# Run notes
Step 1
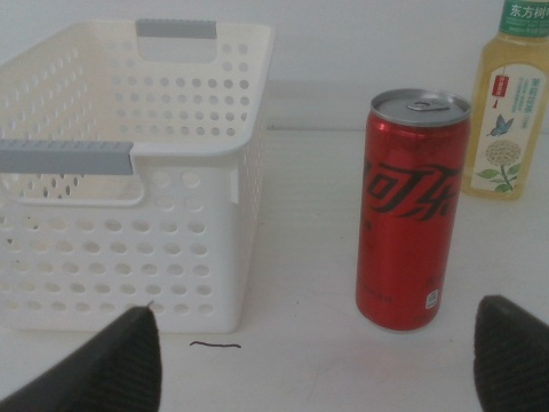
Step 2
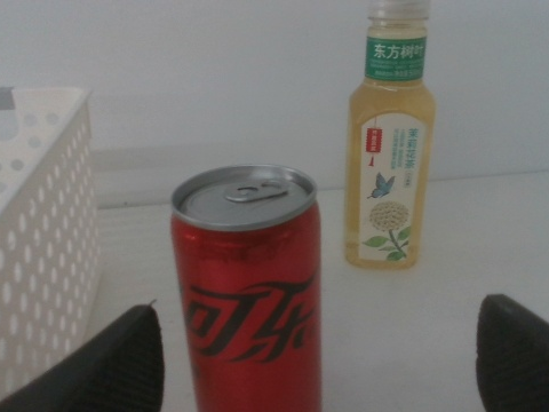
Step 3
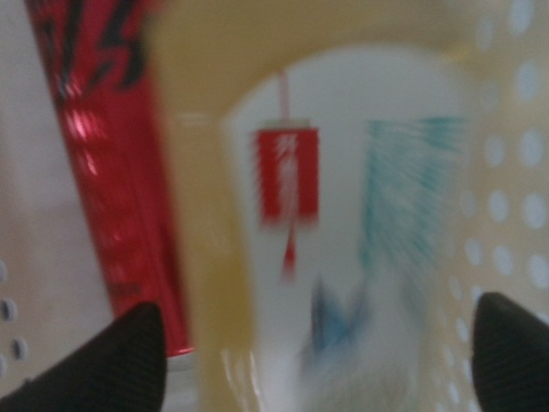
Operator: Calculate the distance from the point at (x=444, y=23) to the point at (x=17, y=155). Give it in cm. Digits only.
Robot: 19.5
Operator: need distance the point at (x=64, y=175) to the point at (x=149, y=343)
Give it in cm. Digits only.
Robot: 13.6
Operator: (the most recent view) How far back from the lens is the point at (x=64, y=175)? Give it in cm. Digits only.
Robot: 22.6
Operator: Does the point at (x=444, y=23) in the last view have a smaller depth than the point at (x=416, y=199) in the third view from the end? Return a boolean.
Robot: True
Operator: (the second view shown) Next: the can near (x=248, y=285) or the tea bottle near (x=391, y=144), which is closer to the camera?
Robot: can
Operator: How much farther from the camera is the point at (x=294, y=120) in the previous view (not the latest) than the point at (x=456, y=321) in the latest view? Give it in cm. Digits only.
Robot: 27.4
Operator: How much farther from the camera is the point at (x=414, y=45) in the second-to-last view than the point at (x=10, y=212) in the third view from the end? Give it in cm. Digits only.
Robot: 4.2
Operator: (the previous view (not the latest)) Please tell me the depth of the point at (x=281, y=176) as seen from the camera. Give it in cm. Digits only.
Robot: 19.7
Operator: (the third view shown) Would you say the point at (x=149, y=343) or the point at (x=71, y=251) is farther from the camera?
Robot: point at (x=71, y=251)
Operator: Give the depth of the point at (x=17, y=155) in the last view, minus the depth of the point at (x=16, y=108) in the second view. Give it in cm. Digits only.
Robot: -14.3
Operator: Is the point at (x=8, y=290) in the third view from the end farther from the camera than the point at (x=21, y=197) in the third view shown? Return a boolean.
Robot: True
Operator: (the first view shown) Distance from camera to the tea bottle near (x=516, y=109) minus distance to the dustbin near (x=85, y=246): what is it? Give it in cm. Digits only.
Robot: 13.1
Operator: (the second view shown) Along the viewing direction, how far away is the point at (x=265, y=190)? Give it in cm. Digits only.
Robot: 18.7
